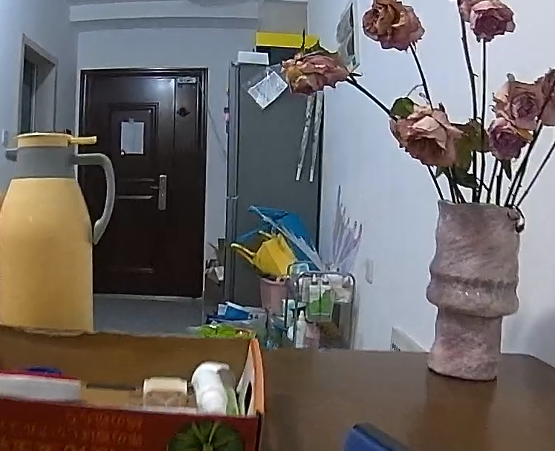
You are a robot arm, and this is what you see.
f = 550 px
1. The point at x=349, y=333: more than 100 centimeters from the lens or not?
yep
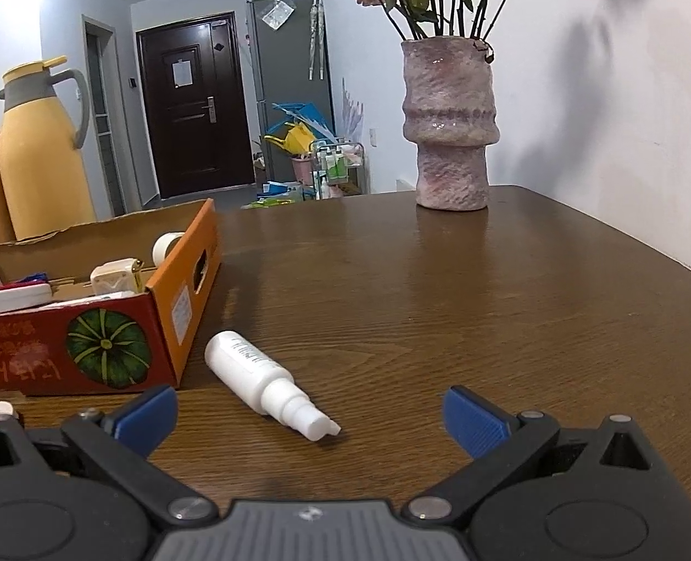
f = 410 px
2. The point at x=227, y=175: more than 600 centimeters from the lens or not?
nope
